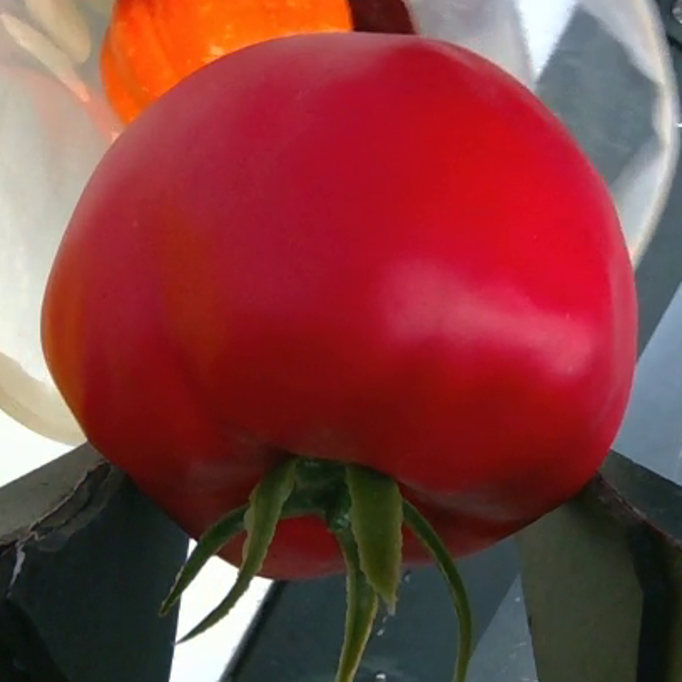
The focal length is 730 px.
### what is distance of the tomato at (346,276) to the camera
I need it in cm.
Roughly 7.6 cm

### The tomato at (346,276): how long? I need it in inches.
Roughly 3.0 in

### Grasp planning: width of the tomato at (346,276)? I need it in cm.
Roughly 5.3 cm

